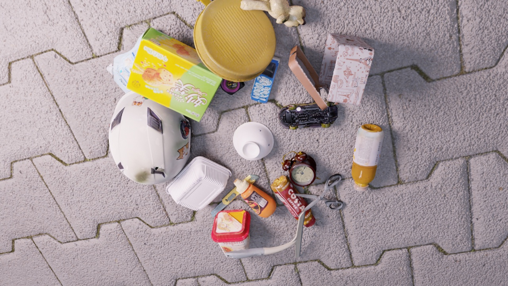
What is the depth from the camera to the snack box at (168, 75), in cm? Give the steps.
Edges: (135, 56), (214, 94)
Actual size parallel to the image plane: about 22.0 cm
Size in pixels = sqrt((214 - 135)^2 + (94 - 56)^2) = 88 px
Focal length: about 360 px
Distance from the camera = focal length * actual size / size in pixels = 360 * 22.0 / 88 = 90.0 cm
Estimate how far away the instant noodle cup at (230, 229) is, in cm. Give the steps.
Edges: (225, 210), (225, 254)
Actual size parallel to the image plane: about 13.8 cm
Size in pixels = 254 - 210 = 44 px
Distance from the camera = focal length * actual size / size in pixels = 360 * 13.8 / 44 = 112.9 cm
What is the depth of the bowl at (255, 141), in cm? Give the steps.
Edges: (232, 141), (274, 141)
Actual size parallel to the image plane: about 11.6 cm
Size in pixels = 274 - 232 = 42 px
Distance from the camera = focal length * actual size / size in pixels = 360 * 11.6 / 42 = 99.4 cm
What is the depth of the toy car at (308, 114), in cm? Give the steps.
Edges: (278, 116), (337, 114)
Actual size parallel to the image plane: about 15.8 cm
Size in pixels = sqrt((337 - 278)^2 + (116 - 114)^2) = 59 px
Distance from the camera = focal length * actual size / size in pixels = 360 * 15.8 / 59 = 96.4 cm
